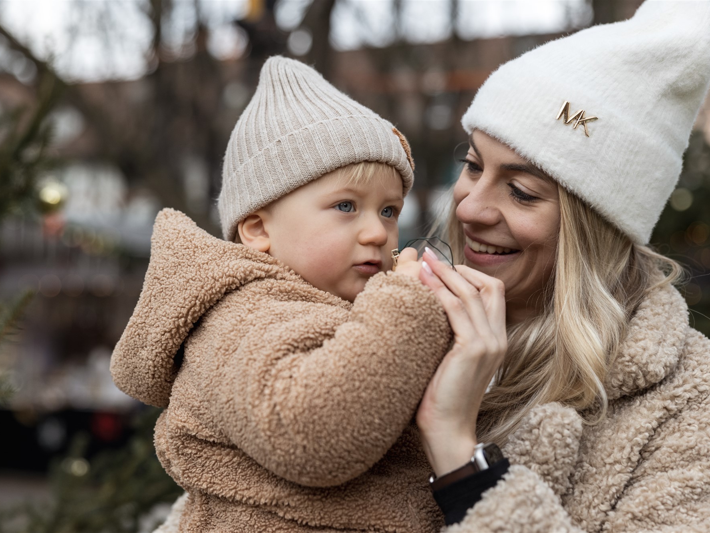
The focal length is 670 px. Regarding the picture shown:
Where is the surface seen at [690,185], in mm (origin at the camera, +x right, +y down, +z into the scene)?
(2098, -505, 4208)

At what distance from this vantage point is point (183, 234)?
1565 millimetres

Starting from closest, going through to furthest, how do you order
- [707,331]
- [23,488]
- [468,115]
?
[468,115] < [707,331] < [23,488]

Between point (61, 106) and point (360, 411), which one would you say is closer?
point (360, 411)

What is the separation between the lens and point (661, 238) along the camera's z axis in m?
4.42

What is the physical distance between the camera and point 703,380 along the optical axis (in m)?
1.54

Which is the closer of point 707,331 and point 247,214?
point 247,214

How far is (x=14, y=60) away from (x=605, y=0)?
3.65m

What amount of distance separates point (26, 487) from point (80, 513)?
663 cm

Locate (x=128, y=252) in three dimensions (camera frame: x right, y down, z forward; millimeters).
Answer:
(-2904, -184, 8555)

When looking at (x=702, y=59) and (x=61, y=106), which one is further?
(x=61, y=106)

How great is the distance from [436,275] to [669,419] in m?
0.65

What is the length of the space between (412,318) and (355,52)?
5.33 metres

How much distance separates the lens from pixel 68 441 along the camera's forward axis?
8.68m

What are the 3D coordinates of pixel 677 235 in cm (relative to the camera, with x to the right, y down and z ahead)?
(216, -21, 452)

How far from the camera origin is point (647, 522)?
4.64 feet

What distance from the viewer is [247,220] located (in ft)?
5.83

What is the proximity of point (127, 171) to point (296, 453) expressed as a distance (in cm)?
454

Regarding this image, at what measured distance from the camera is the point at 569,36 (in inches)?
75.6

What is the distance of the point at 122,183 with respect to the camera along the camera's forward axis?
8391mm

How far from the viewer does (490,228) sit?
1925 mm

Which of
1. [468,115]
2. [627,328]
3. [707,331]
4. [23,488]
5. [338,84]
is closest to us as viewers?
[627,328]

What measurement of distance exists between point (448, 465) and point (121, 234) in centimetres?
857
